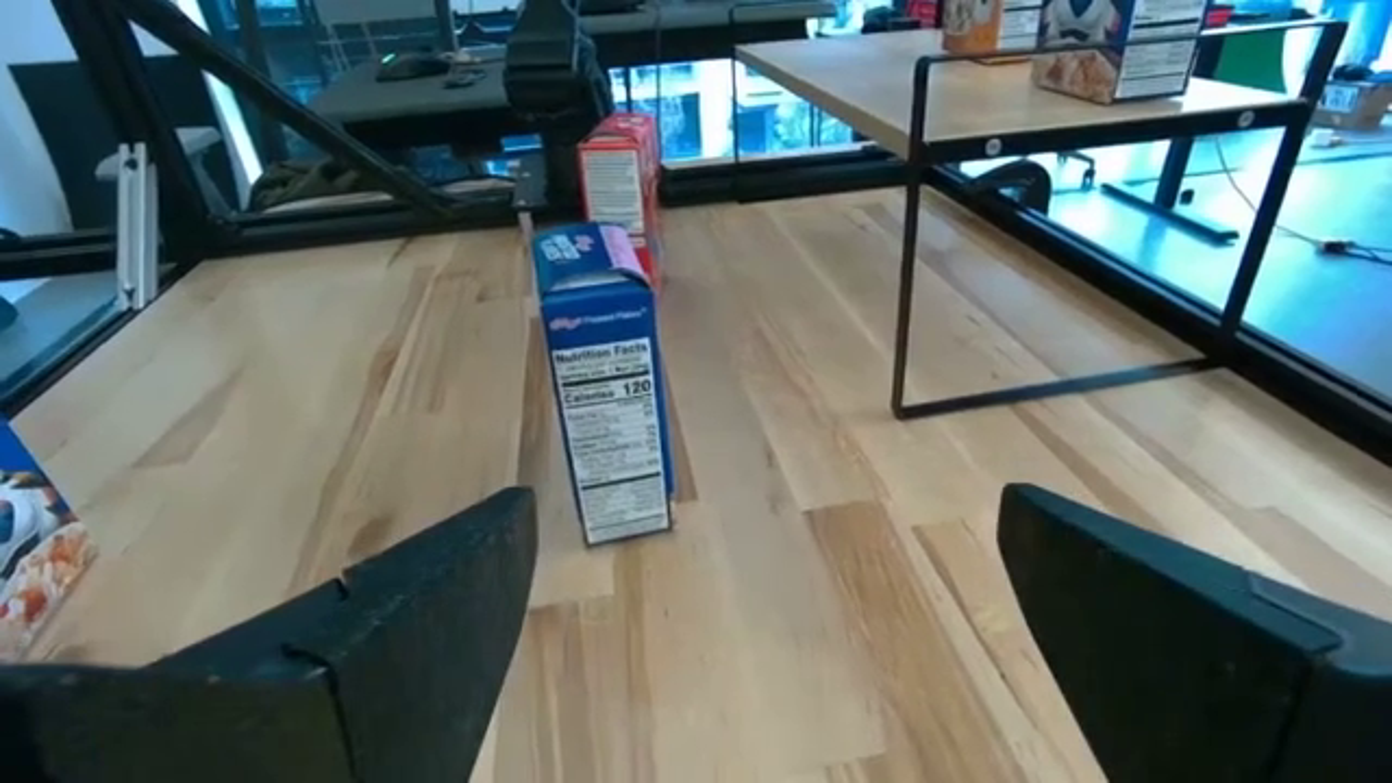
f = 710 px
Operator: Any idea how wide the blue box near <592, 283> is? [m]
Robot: 0.042
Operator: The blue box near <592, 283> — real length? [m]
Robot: 0.134
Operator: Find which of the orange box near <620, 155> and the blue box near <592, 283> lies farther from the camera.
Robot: orange box
